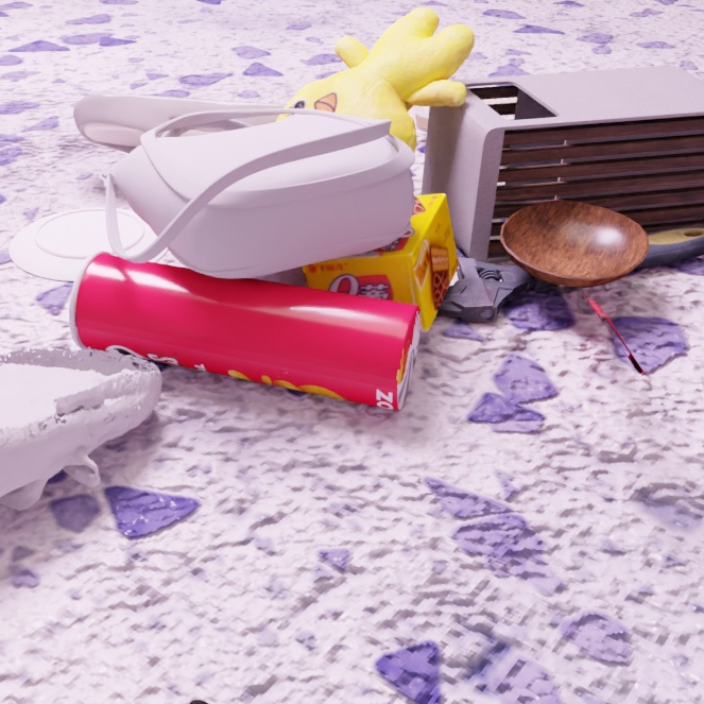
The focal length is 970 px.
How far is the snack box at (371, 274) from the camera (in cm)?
70.4
